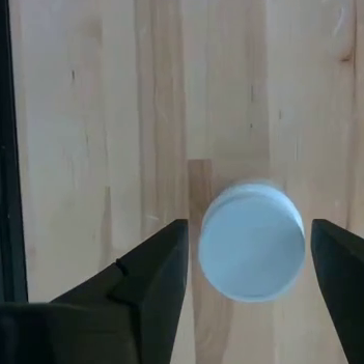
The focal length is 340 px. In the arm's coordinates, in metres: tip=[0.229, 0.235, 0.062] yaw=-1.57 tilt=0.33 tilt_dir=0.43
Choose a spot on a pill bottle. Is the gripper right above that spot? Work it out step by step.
Pill bottle: pixel (251, 240)
Where the gripper would land: (258, 239)
Offset right in the image ~ -0.002 m
Offset up in the image ~ 0.001 m
Image right, in the arm's axes = (cos(yaw), sin(yaw)) = (cos(-1.57), sin(-1.57)) = (0.001, -1.000)
Image up, in the arm's axes = (-sin(yaw), cos(yaw)) = (1.000, 0.001)
Move = offset right * image right + offset up * image up = -0.002 * (0.001, -1.000) + 0.001 * (1.000, 0.001) = (0.001, 0.002) m
Goal = tip + move = (0.229, 0.235) + (0.001, 0.002) = (0.230, 0.237) m
Distance to move = sqrt(0.001**2 + 0.002**2) = 0.002 m
Lined up (within 0.02 m)? 0.002 < 0.02, so yes
